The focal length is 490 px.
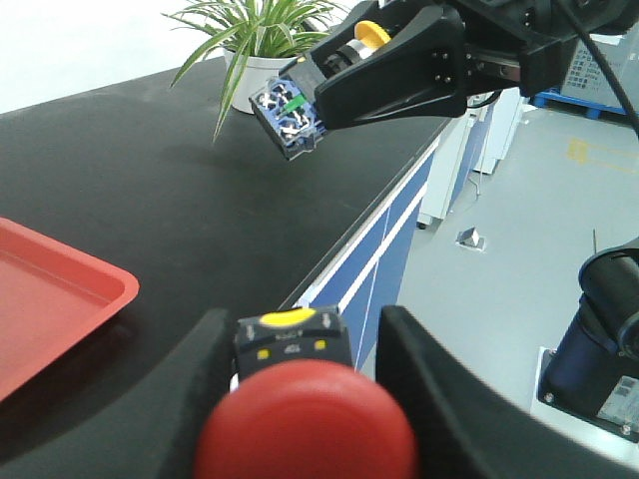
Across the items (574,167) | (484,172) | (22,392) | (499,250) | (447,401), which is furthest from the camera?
(574,167)

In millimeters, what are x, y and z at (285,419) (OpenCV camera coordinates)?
(-4, 33, 82)

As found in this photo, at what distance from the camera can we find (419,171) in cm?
124.5

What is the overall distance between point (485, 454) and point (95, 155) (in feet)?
2.908

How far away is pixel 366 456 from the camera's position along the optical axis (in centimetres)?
8.0

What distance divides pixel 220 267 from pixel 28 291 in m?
0.212

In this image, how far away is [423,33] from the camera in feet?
0.747

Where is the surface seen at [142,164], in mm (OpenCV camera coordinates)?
(-279, -94, 834)

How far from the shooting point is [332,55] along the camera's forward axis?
25.6cm

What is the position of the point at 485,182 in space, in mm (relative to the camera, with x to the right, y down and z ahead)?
(1023, -216, 2828)

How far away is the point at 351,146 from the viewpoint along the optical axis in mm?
1009

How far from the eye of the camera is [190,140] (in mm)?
940

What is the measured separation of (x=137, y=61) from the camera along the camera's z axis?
1244 mm

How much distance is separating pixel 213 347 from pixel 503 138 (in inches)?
115.97

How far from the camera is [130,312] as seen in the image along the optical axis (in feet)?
1.760

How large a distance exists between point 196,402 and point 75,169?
818mm

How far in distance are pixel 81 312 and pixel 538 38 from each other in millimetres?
491

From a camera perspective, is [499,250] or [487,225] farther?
[487,225]

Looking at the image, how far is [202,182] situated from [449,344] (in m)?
1.214

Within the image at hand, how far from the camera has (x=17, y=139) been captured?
87.7 centimetres

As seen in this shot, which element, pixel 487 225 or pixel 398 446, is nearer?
pixel 398 446

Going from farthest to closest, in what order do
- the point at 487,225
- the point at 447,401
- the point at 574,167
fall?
the point at 574,167 → the point at 487,225 → the point at 447,401
